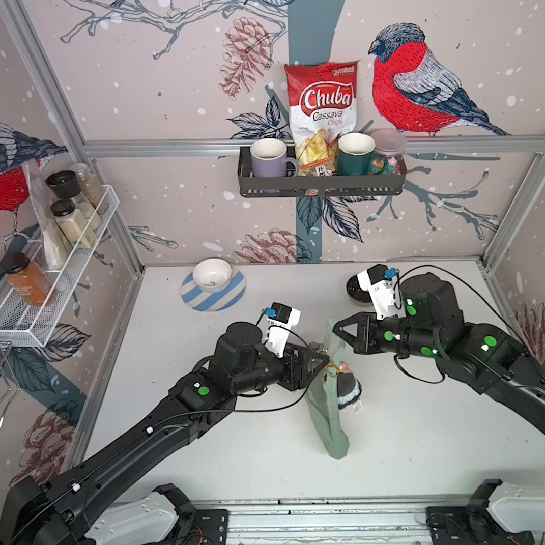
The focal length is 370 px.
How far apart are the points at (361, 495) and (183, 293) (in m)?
0.75
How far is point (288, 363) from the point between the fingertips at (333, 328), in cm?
10.9
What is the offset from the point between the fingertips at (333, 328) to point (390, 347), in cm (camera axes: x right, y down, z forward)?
7.9, 2.1, -9.8
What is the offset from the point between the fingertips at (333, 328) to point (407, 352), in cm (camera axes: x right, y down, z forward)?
10.2, 2.7, -11.2
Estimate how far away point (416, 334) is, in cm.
55.2
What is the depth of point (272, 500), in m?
0.80
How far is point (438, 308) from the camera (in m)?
0.49
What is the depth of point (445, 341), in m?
0.51
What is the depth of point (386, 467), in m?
0.83
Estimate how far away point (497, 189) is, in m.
1.10
